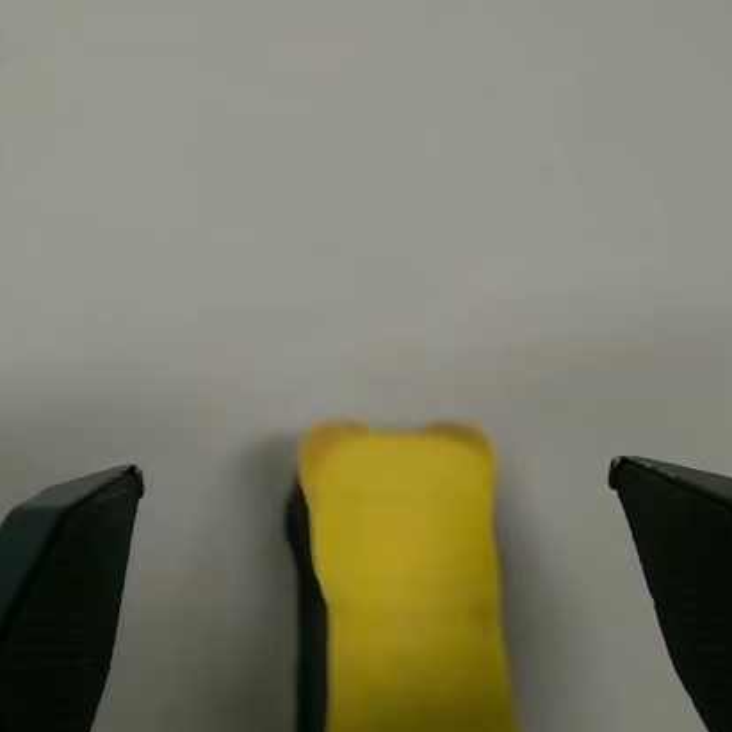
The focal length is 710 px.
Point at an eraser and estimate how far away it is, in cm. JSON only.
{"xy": [410, 626], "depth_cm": 11.5}
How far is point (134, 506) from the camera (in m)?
0.10
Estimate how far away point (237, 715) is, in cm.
12.2
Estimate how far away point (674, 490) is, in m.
0.09
